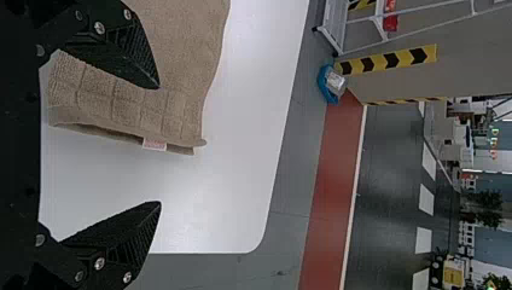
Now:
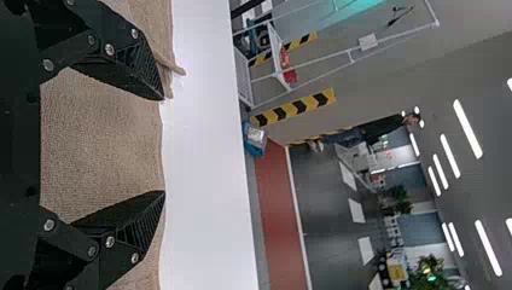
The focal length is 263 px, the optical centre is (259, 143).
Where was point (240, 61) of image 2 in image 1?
[342, 2]
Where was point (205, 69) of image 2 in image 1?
out of view
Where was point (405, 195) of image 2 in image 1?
[498, 206]
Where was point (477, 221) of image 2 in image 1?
out of view
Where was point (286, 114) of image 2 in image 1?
[374, 66]
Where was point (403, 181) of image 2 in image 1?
[501, 190]
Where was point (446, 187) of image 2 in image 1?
out of view
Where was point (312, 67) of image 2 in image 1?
[420, 17]
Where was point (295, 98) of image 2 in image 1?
[388, 50]
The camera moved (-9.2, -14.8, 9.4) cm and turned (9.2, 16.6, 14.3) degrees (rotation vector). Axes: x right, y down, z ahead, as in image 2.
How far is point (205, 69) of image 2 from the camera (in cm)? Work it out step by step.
Same point in image 1: out of view, so can't triangulate
Estimated depth ≈ 43.8 cm
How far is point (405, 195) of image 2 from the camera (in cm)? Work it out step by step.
Same point in image 1: (498, 206)
Lens distortion: small
With the camera's turn undone = (498, 206) rotated by (-9.2, -16.6, -14.3) degrees = (401, 192)
Disparity in x = 401 - 405 = -4 px, too small to triangulate
Estimated depth ≈ 1304.5 cm
